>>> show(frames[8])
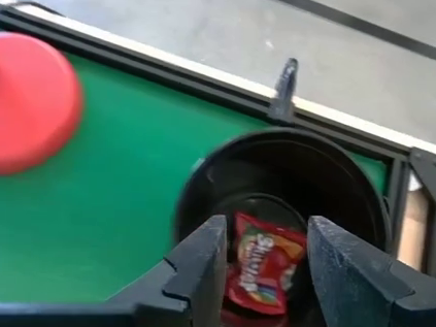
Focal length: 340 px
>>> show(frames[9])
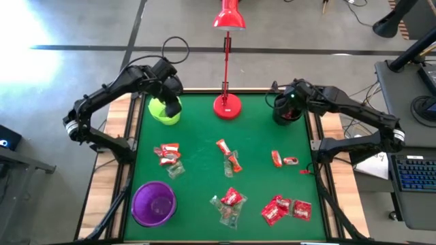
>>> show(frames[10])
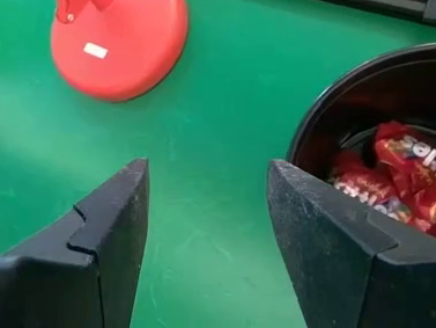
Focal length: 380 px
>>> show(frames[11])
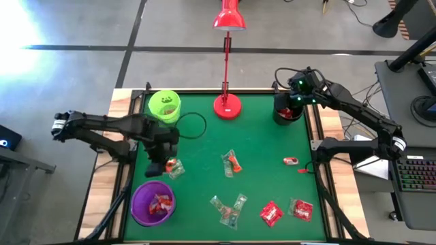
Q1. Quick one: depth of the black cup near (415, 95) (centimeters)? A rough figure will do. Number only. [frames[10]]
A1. 23

